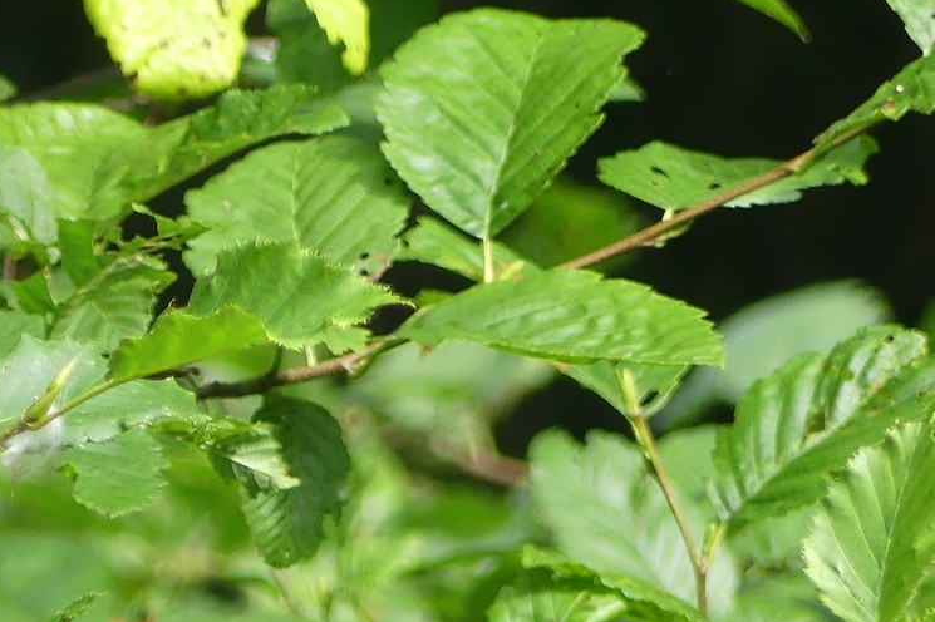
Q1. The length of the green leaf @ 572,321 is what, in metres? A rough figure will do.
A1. 0.10

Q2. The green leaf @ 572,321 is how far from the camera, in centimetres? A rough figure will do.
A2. 84

